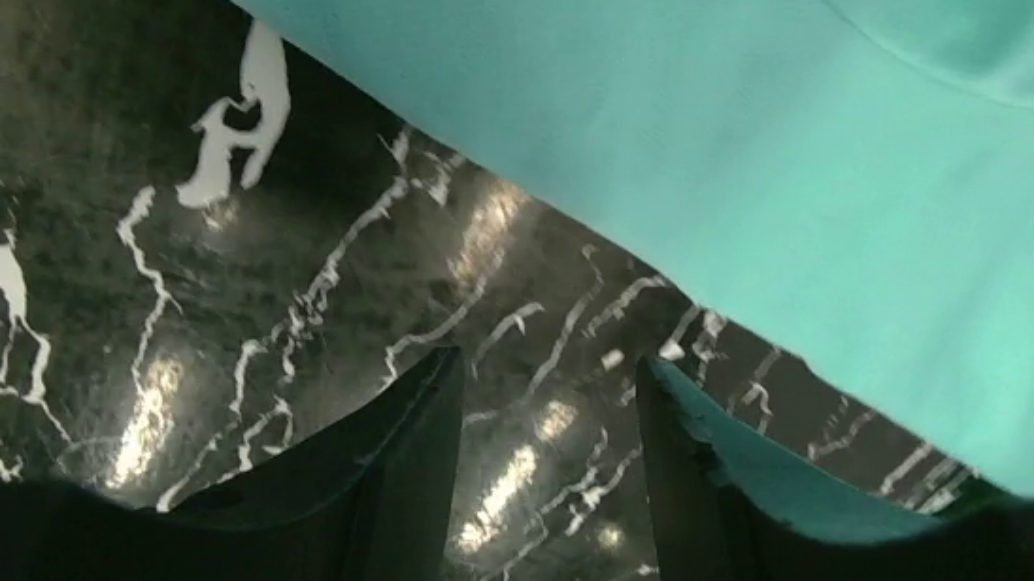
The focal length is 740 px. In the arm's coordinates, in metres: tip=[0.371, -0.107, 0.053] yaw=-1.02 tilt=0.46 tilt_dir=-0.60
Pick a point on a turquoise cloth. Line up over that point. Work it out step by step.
Turquoise cloth: pixel (831, 63)
Spot straight below the gripper: (484, 262)
Error right in the picture ≈ 0.086 m
Error up in the picture ≈ 0.040 m
Picture right, in the arm's axes = (cos(yaw), sin(yaw)) = (cos(-1.02), sin(-1.02)) = (0.523, -0.852)
Picture up, in the arm's axes = (-sin(yaw), cos(yaw)) = (0.852, 0.523)
Move = error right × picture right + error up × picture up = 0.086 × (0.523, -0.852) + 0.040 × (0.852, 0.523) = (0.079, -0.052) m
New position = tip + move = (0.371, -0.107) + (0.079, -0.052) = (0.450, -0.159) m
Distance to move = √(0.079² + (-0.052)²) = 0.095 m
Lined up already (within 0.02 m)? 0.095 ≥ 0.02, so no
